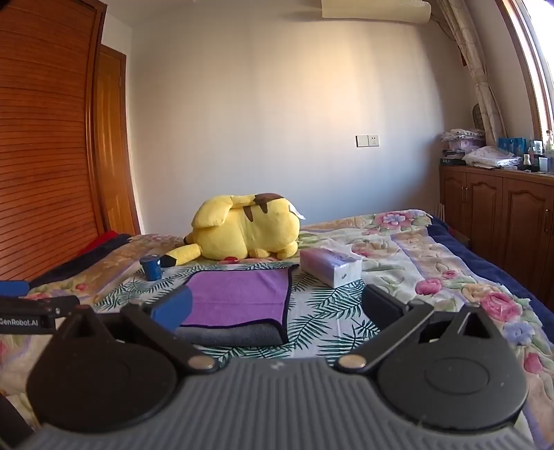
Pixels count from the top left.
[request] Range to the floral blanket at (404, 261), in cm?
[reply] ~69.2 cm
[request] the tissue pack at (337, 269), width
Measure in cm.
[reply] ~8.2 cm
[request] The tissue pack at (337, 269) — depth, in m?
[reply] ~0.560 m
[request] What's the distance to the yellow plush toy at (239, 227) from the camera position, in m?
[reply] ~0.872 m
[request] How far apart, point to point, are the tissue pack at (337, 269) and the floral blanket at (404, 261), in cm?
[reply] ~27.6 cm
